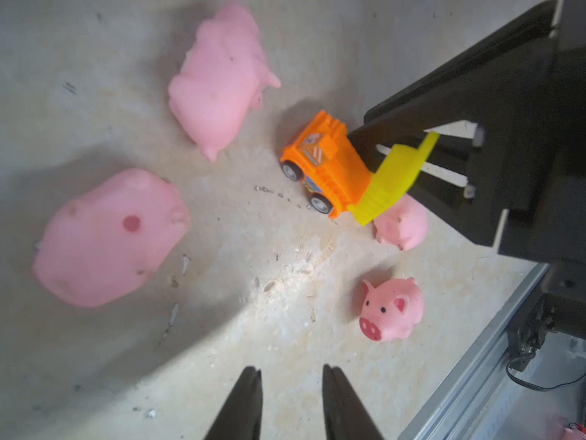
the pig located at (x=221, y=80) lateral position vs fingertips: Left 0.019m.
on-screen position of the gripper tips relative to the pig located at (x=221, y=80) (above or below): Below.
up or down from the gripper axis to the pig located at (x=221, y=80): Up.
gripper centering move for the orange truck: Right 0.017m, then up 0.064m.
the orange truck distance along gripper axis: 0.045m.
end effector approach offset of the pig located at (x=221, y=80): 0.028m.
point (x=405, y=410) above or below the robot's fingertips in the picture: Below.
